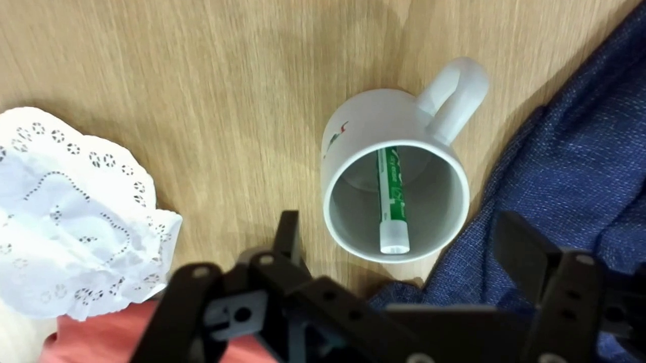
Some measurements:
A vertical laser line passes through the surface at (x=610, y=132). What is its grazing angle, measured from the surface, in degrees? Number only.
63
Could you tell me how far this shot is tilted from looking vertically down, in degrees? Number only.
27
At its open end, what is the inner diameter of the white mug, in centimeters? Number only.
7.9
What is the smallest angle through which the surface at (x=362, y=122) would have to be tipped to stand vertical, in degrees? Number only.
2
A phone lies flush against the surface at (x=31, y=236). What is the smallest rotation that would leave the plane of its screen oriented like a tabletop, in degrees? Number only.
16
